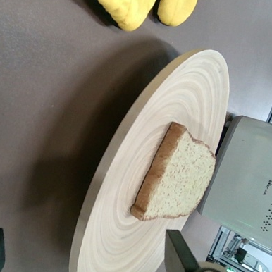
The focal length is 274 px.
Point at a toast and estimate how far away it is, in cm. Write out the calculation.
Pixel: (176, 174)
Edges: (158, 218), (196, 139)
Size in the image = sqrt((196 - 158)**2 + (218 - 139)**2) = 88 px
Real size ~ 10.5 cm
Depth = focal length * real size / size in the image = 274 * 10.5 / 88 = 32.7 cm
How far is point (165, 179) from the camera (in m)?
0.308
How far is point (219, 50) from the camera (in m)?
0.393
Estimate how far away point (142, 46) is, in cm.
23.5
